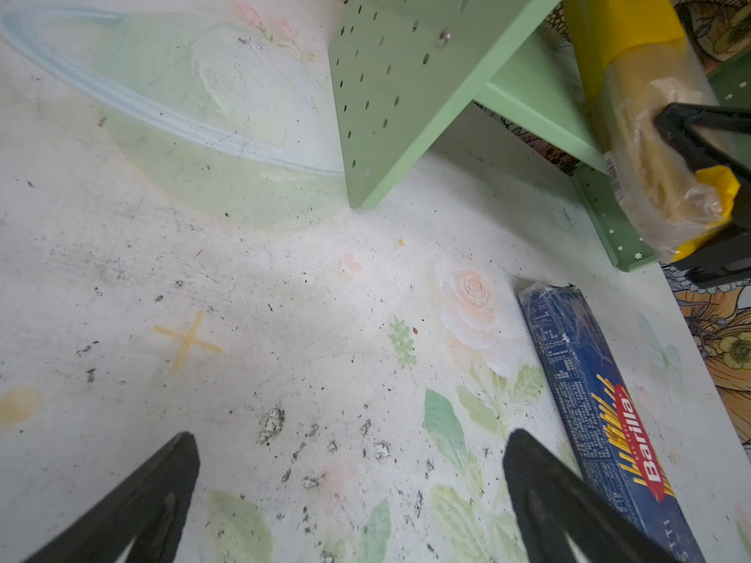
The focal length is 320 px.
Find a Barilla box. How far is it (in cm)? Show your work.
Pixel: (607, 435)
Edges: (571, 444), (637, 414)
Size in the image = √((637 − 571)² + (444 − 414)²) = 72 px
Real size ≈ 6.2 cm
Distance = focal length × real size ÷ size in the image = 320 × 6.2 ÷ 72 = 27.6 cm
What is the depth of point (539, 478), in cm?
8.1
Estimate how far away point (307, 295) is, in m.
0.21
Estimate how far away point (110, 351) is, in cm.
14.5
